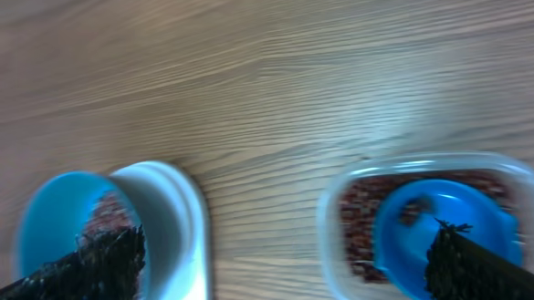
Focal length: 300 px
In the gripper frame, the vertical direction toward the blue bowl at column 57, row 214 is down.
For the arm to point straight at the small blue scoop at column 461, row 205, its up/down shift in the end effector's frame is 2.9 in down.
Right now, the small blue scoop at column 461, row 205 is 7.5 in from the gripper tips.
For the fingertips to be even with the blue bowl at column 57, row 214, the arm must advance 7.0 in.
